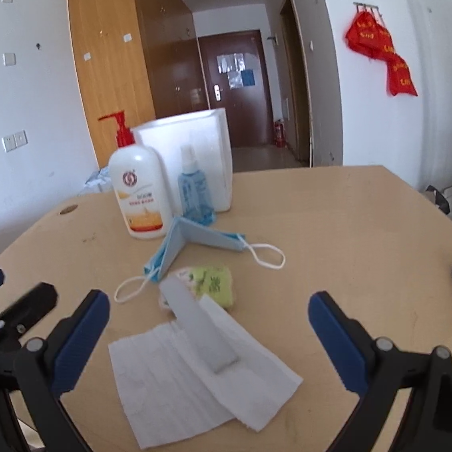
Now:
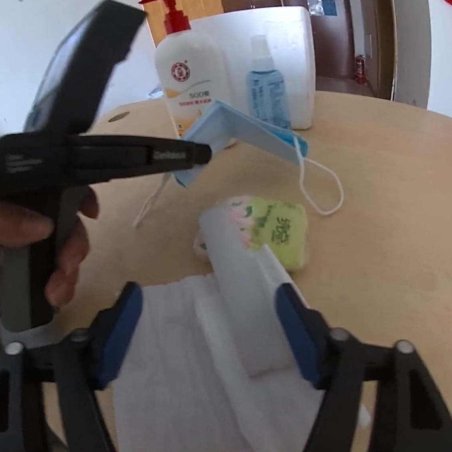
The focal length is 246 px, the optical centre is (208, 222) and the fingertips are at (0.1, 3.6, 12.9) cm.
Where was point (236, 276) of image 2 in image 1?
[191, 317]
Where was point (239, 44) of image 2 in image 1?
[172, 151]
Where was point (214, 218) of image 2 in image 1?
[169, 285]
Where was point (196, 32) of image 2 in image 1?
[140, 146]
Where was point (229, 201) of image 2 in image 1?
[176, 272]
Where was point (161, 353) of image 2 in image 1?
[152, 374]
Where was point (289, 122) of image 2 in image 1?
[213, 208]
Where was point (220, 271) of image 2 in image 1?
[180, 316]
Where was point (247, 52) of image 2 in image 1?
[178, 157]
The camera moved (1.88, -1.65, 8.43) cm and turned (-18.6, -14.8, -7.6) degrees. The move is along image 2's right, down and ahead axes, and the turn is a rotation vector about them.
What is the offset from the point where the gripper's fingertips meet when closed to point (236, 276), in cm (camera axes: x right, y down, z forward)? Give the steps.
Match in image 1: (191, 317)
Lens distortion: too large to triangulate
Depth ≈ 13.9 cm
Right of the camera = (x - centre x) · depth / focal length = (236 - 208) · 13.9 / 246 = 1.6 cm
Down from the camera = (y - centre y) · depth / focal length = (276 - 222) · 13.9 / 246 = 3.1 cm
Offset = (right, down, depth) - fingertips = (1.6, 3.1, 13.9) - (0.1, 3.6, 12.9) = (1.5, -0.5, 1.0) cm
Between the fingers? maybe
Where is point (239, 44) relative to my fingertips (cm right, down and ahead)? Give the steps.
Match in image 1: (172, 151)
Lens distortion: too large to triangulate
Depth ≈ 22.7 cm
Right of the camera ≈ 3.6 cm
Down from the camera ≈ -20.5 cm
Offset = (right, down, depth) - fingertips = (3.6, -20.5, 22.7) - (0.1, 3.6, 12.9) = (3.5, -24.1, 9.8) cm
Between the fingers? no
